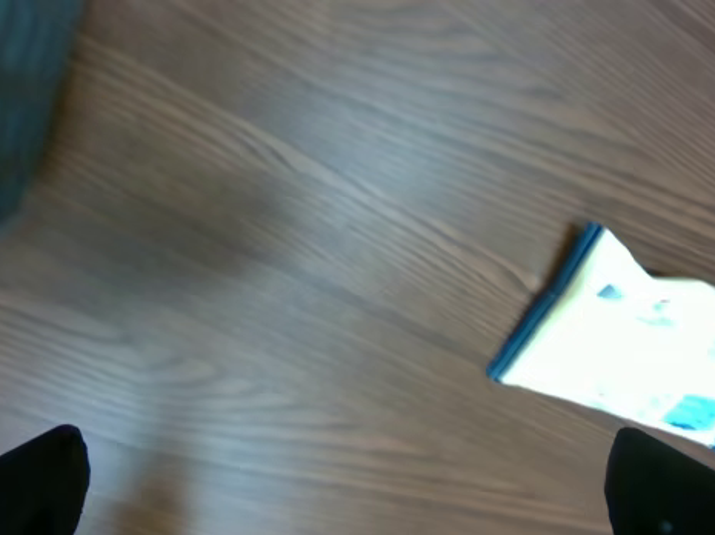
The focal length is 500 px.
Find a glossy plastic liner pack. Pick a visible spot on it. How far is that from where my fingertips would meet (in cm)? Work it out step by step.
Where the fingertips would meet: at (335, 454), depth ≈ 9.5 cm
Glossy plastic liner pack: at (640, 345), depth ≈ 39.9 cm
Ahead = object depth − fingertip depth = 39.9 − 9.5 = 30.4 cm
Right of the fingertips ≈ 24.2 cm
Down from the fingertips ≈ 2.0 cm
Straight-line distance = √(ahead² + right² + down²) = √(30.4² + 24.2² + 2.0²) = 38.9 cm
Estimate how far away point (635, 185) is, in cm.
37.9
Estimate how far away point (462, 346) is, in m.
0.386
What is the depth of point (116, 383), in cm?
34.2
